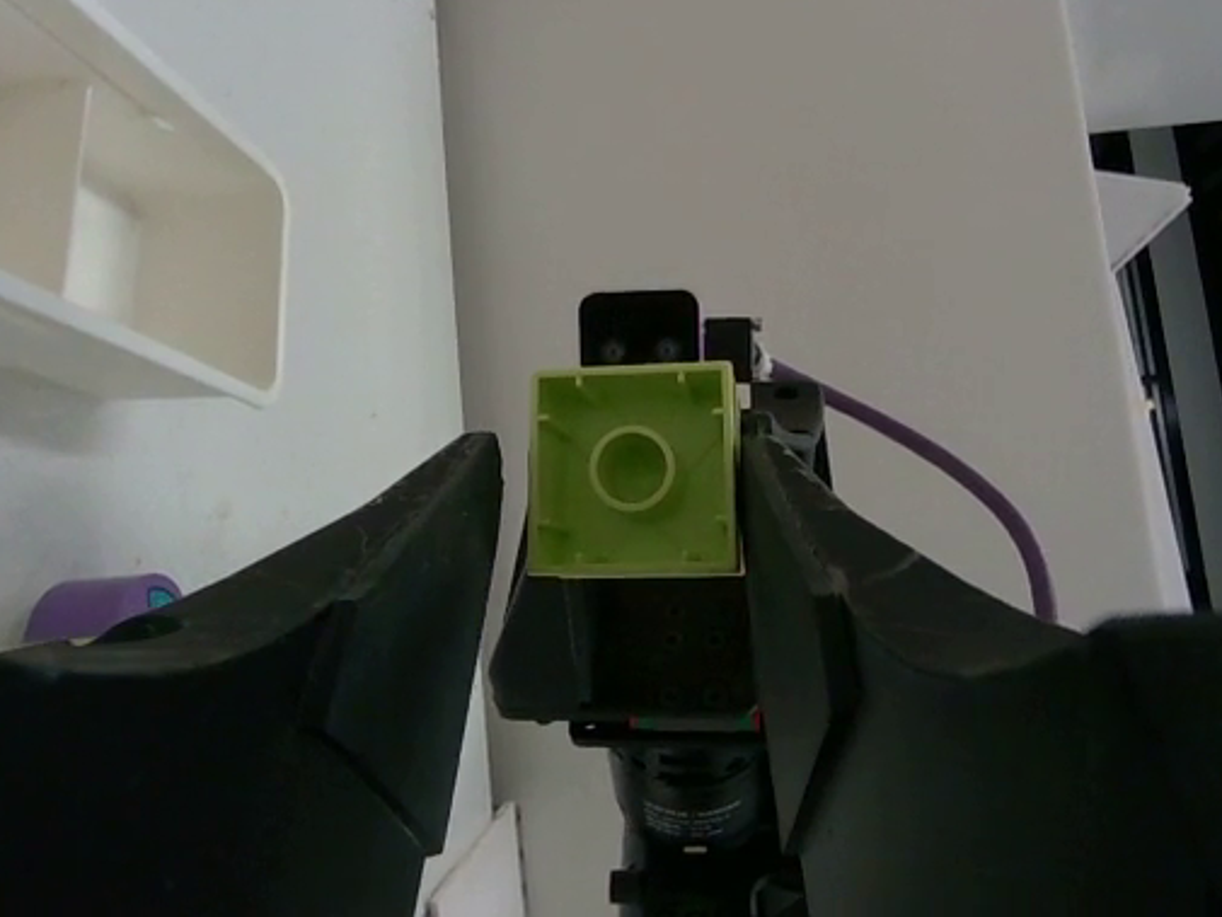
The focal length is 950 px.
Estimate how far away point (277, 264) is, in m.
0.36
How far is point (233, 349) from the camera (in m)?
0.35
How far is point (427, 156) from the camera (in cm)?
75.1
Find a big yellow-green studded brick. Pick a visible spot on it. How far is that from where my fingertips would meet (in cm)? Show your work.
Where the fingertips would meet: at (630, 453), depth ≈ 14.9 cm
Big yellow-green studded brick: at (632, 451), depth ≈ 14.9 cm
Ahead = object depth − fingertip depth = 14.9 − 14.9 = 0.0 cm
Right of the fingertips ≈ 0.0 cm
Down from the fingertips ≈ 0.0 cm
Total distance = √(ahead² + right² + down²) = √(0.0² + 0.0² + 0.0²) = 0.0 cm
